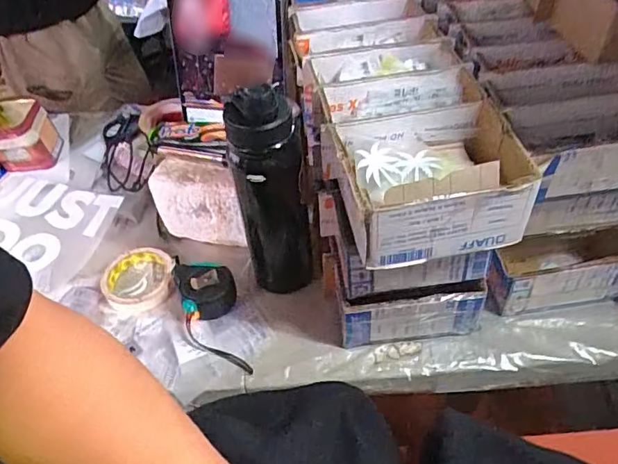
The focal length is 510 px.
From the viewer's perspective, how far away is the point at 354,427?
0.370 metres

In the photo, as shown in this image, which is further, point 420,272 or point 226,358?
point 226,358

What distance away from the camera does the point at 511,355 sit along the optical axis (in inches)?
22.37

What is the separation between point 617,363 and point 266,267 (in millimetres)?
436

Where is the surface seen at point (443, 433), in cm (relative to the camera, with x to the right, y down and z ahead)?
(9.2, 13.8, 34.9)

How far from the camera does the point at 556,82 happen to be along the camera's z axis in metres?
0.553

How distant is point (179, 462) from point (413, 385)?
0.362 m

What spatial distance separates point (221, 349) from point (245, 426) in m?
0.223

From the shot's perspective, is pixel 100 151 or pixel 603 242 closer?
pixel 603 242

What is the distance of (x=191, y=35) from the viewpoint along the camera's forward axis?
2.354 ft

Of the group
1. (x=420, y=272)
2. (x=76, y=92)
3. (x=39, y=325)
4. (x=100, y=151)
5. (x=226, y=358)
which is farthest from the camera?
(x=76, y=92)

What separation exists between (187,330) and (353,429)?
309mm

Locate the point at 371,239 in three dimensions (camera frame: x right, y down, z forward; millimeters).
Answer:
(55, 6, 443)

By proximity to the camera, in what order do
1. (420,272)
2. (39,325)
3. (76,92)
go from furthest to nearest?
(76,92) > (420,272) > (39,325)

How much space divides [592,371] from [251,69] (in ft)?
1.822

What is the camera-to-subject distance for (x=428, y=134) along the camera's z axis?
52.7cm

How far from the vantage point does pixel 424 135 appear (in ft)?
1.734

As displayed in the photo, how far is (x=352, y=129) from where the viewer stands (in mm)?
514

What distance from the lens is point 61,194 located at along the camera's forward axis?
82.2cm

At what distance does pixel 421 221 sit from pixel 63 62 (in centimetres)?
128.6

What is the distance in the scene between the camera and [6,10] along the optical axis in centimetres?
126.3

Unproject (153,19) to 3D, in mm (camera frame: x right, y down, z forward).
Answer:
(-372, -508, 1214)
